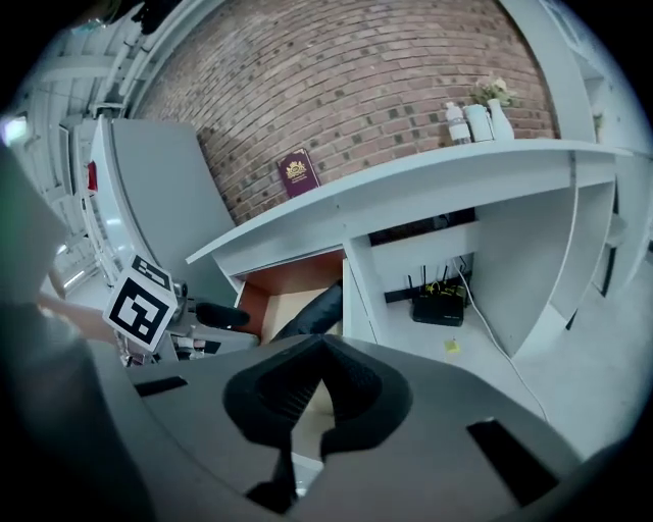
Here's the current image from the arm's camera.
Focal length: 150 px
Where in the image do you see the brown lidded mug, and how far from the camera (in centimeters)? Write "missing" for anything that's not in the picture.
missing
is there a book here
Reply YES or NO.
YES.
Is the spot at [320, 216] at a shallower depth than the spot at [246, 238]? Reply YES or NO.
YES.
